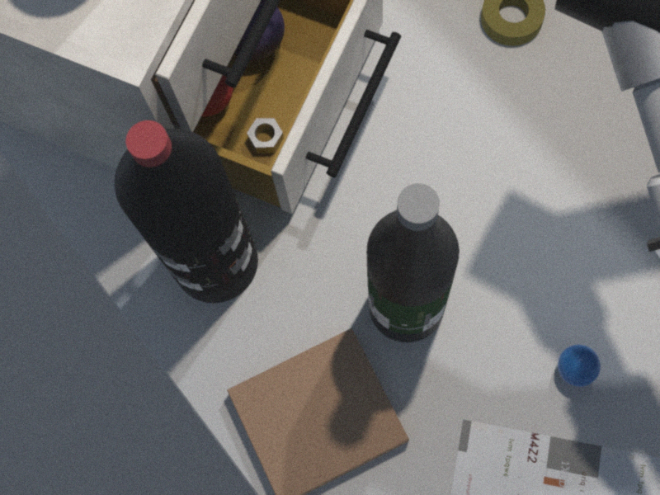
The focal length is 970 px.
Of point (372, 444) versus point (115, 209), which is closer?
point (372, 444)

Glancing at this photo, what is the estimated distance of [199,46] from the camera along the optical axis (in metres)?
0.82

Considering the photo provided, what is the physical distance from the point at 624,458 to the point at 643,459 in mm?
18

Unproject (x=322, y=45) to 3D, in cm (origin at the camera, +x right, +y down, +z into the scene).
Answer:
(-0.8, -21.7, 104.4)

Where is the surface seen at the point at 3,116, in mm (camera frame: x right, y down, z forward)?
(-347, -139, 1032)

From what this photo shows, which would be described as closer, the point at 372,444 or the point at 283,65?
the point at 372,444

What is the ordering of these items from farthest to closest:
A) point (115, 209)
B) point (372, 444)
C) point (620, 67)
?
1. point (115, 209)
2. point (372, 444)
3. point (620, 67)

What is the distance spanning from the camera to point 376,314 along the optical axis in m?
0.91

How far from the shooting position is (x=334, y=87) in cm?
95.1

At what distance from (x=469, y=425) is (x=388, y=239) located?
26.7 centimetres

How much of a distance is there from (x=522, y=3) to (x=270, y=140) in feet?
1.04

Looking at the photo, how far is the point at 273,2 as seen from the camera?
2.805ft

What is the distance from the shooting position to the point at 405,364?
955 millimetres

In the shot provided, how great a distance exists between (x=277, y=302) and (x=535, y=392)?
0.883 ft

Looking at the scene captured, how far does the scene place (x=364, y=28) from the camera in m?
0.97

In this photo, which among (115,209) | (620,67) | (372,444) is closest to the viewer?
(620,67)

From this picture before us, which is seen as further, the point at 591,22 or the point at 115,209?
the point at 115,209

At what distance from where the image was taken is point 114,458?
176.3 cm

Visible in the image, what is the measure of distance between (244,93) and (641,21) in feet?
1.56

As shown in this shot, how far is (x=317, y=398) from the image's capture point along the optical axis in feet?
3.05

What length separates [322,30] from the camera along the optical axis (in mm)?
1050

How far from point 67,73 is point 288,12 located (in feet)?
1.06

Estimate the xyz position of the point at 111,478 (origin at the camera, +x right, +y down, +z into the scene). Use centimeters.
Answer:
(-39.4, 41.6, 175.3)
